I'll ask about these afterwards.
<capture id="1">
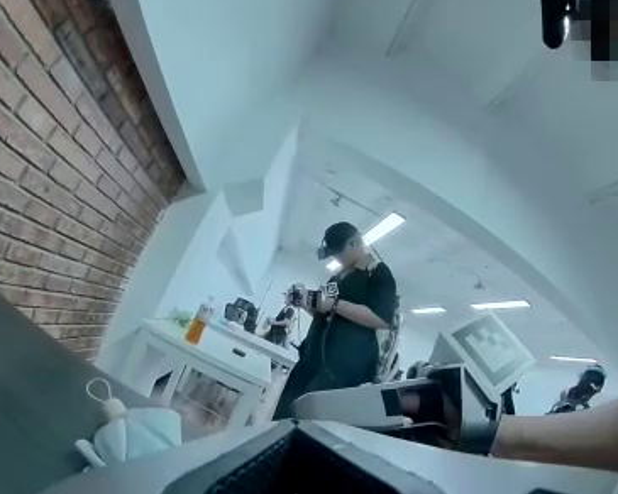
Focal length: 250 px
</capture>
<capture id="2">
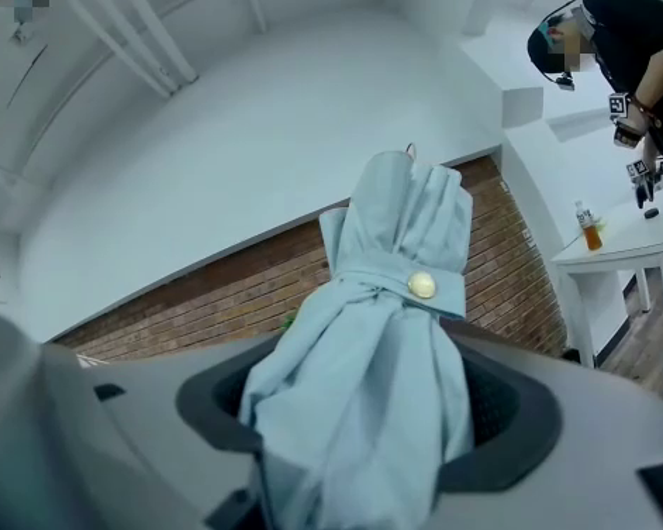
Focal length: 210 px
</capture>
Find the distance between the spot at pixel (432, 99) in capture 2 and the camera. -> 0.89 m
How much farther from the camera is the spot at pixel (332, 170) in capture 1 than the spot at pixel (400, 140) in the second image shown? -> 2.47 m
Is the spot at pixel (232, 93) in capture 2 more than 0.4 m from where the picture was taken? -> yep
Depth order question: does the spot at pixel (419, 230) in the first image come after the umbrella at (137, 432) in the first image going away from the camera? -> yep
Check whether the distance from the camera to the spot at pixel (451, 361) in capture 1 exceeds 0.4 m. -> nope
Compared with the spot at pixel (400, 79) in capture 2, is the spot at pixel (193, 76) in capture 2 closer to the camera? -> nope
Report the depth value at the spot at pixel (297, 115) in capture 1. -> 1.44 m
